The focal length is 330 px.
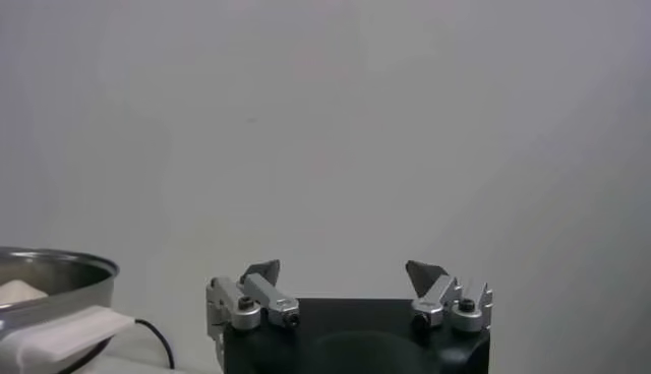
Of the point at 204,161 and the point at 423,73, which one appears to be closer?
the point at 423,73

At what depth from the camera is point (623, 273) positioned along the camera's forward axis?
0.466 meters

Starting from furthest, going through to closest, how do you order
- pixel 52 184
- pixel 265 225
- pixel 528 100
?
pixel 52 184, pixel 265 225, pixel 528 100

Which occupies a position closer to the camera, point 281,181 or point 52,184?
point 281,181

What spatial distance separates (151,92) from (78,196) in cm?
25.4

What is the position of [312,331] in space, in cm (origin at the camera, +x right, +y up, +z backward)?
(-0.7, -6.0, -13.9)

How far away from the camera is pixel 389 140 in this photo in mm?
536

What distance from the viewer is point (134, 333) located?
0.609 m

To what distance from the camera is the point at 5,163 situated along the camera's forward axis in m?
0.697

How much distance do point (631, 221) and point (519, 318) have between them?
0.678 ft

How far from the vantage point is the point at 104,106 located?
668 mm

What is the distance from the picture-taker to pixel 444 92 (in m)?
0.520

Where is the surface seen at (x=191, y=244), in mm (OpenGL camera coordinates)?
(-252, -103, -609)

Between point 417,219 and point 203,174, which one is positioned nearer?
point 417,219

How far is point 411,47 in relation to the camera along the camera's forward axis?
0.535m

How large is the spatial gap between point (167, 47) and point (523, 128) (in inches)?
25.88

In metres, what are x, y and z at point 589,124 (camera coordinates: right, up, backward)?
(0.375, 0.092, -0.476)

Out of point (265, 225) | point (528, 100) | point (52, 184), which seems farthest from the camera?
point (52, 184)

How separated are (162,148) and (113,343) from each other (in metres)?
0.374

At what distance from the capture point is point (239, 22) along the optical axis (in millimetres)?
626

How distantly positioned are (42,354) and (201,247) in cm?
37.1

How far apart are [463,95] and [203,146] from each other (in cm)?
46.0

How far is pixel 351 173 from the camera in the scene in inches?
21.85
